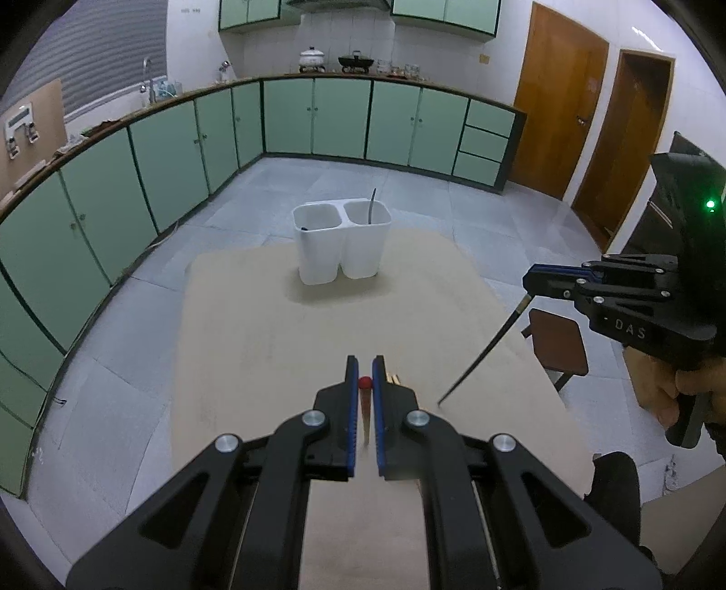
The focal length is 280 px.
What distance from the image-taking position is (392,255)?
21.55 inches

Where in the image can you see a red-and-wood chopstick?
(364, 384)

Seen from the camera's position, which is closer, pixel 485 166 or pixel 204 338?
pixel 204 338

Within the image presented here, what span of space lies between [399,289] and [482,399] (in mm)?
233

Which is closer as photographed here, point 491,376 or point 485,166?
point 491,376

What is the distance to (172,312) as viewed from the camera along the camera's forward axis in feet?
3.29

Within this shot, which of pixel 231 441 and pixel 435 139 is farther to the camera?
pixel 435 139

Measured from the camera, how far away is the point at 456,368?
1.278 ft

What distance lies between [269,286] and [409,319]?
0.800ft

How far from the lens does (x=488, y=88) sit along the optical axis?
183.5 cm

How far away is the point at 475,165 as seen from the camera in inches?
77.81

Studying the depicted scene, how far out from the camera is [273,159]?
7.210ft

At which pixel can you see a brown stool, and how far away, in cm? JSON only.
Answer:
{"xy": [557, 341], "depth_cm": 79.1}

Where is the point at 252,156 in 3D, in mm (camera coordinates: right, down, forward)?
(-955, -1204, 2028)

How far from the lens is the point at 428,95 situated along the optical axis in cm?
164.1

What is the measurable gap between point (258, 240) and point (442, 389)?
4.203 ft

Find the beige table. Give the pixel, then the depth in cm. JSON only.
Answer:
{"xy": [272, 327], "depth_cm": 40.8}

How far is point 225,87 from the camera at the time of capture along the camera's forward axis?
133.0 centimetres

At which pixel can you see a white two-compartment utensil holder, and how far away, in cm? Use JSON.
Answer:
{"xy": [341, 243], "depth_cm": 41.9}

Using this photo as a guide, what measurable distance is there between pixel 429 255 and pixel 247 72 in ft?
9.65

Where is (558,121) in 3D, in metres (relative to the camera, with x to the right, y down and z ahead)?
(1.915, -1.737, 1.832)
